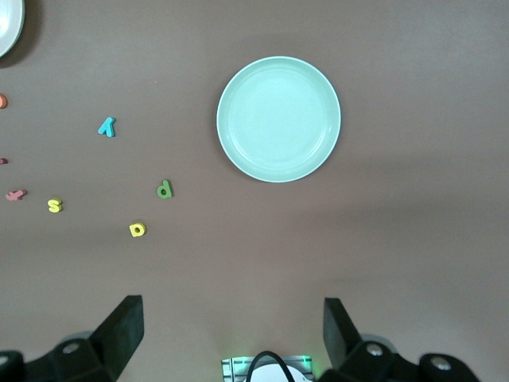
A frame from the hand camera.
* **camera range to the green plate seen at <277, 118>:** 20.2 in
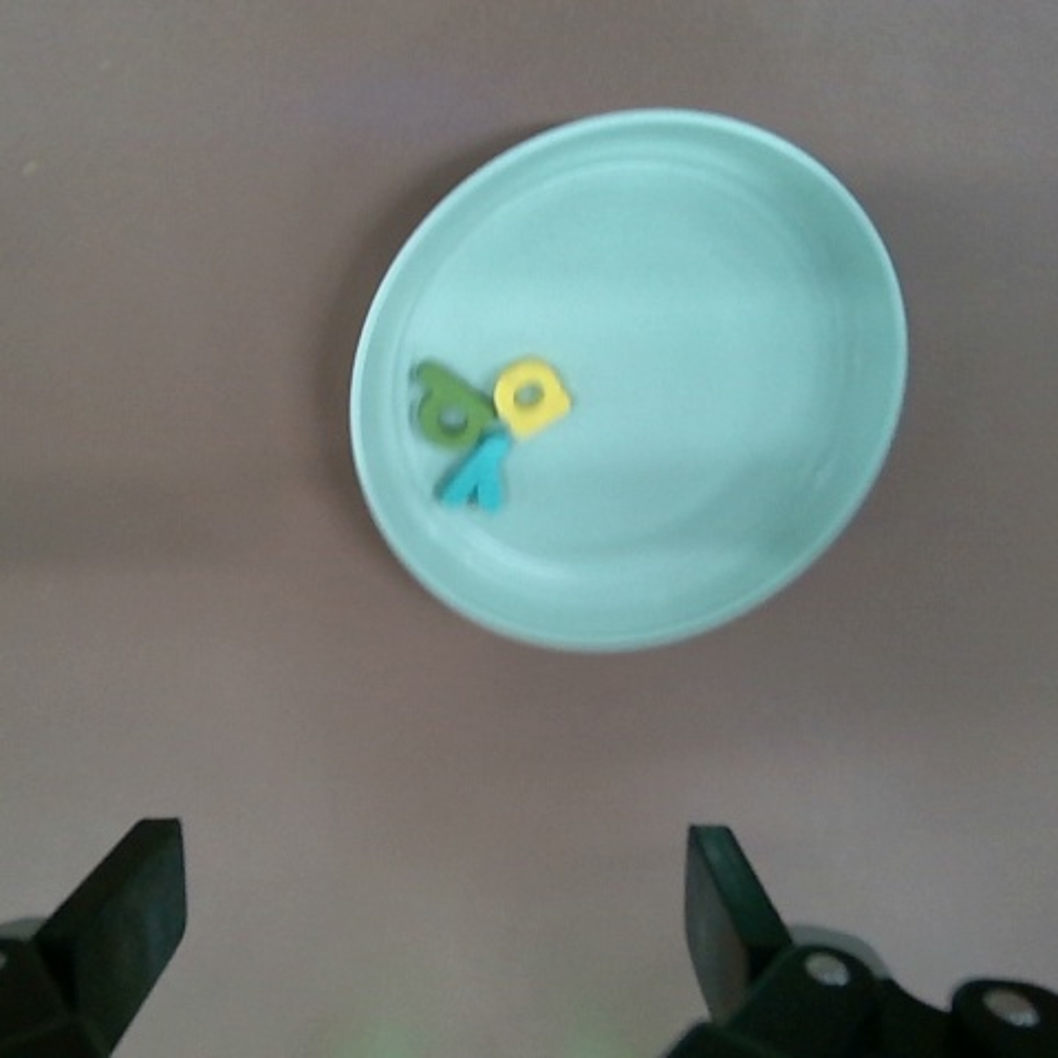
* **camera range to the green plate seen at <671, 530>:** 13.9 in
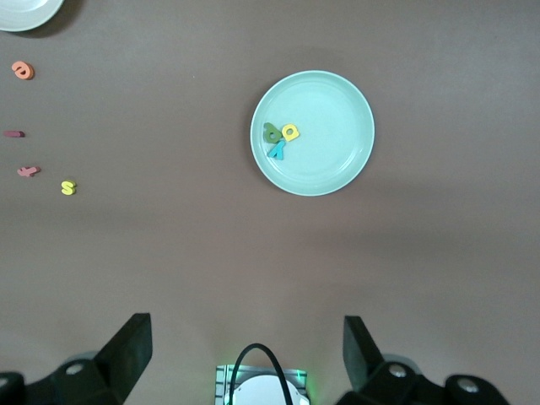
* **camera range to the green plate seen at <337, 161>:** 21.9 in
